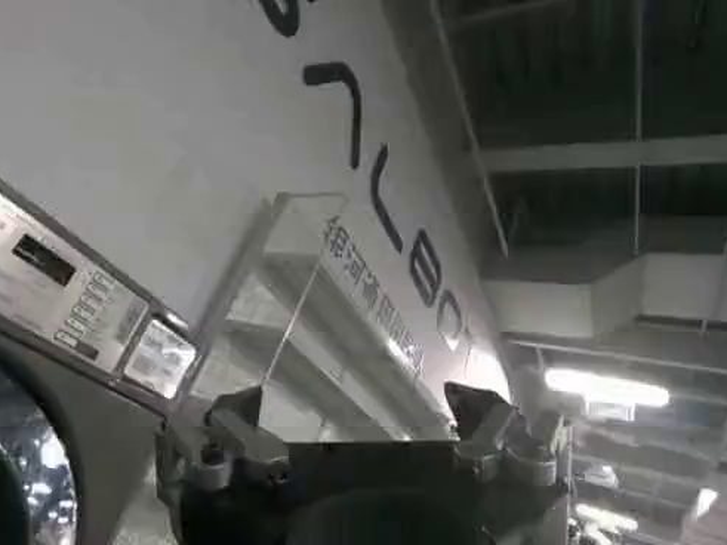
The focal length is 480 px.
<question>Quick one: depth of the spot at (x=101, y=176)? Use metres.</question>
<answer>It's about 1.14 metres away.</answer>
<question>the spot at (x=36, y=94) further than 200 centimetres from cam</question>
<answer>no</answer>
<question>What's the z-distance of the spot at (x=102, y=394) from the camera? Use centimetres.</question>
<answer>The spot at (x=102, y=394) sits about 54 centimetres away.</answer>
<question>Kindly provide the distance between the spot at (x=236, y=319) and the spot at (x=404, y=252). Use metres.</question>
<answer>Around 1.07 metres, point to point.</answer>
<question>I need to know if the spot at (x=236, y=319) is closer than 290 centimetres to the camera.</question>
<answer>yes</answer>
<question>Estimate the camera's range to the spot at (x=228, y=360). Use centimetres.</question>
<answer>Roughly 146 centimetres.</answer>
